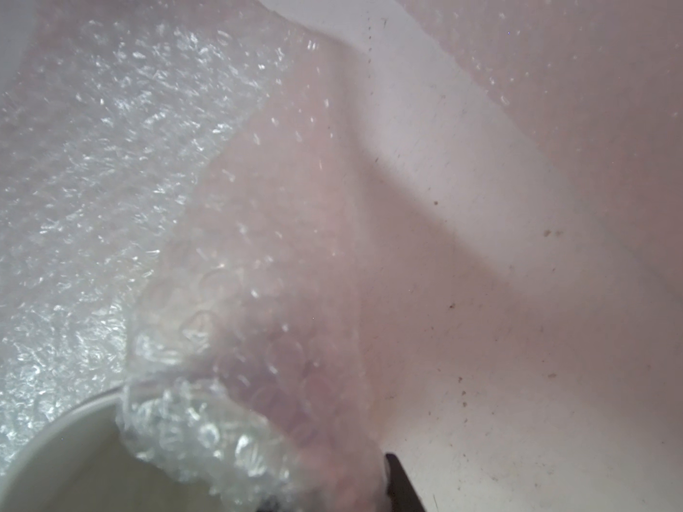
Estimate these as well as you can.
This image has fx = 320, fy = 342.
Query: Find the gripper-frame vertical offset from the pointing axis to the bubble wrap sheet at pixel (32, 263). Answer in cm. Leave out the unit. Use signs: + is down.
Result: -2.8
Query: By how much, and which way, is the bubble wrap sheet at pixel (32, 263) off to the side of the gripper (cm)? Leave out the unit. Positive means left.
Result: 15.2
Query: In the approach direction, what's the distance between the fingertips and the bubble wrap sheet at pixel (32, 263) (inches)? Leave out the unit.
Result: 3.2
